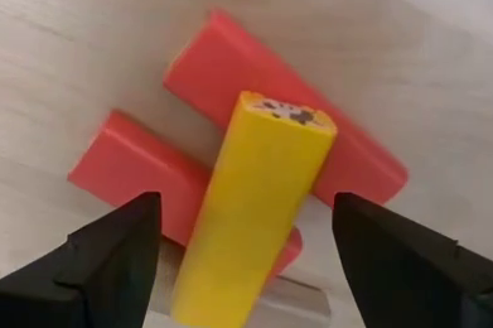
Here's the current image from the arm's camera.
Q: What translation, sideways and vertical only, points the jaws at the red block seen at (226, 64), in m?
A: 0.007 meters left / 0.035 meters up.
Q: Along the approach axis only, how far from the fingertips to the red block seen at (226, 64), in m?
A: About 0.012 meters.
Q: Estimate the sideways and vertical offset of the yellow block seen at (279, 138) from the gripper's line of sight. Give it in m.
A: 0.006 meters right / 0.020 meters up.
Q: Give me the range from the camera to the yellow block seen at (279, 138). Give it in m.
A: About 0.099 meters.
